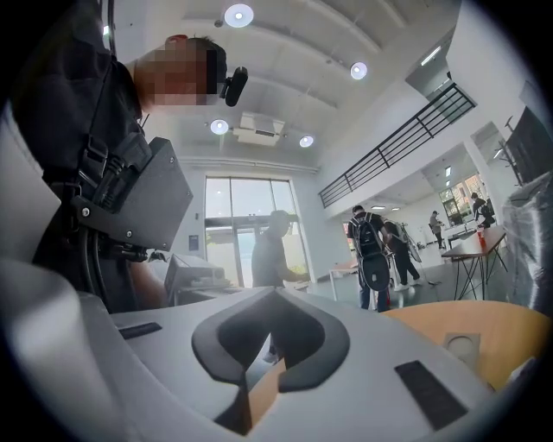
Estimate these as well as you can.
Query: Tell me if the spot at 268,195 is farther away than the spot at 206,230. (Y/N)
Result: Y.
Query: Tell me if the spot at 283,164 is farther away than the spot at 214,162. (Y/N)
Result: Y.
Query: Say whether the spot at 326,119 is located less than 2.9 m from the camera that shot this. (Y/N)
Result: N.
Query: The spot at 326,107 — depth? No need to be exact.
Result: Approx. 4.5 m.
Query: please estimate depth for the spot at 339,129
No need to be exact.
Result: Approx. 5.0 m.
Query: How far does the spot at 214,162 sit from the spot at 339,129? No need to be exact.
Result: Approx. 5.8 m.
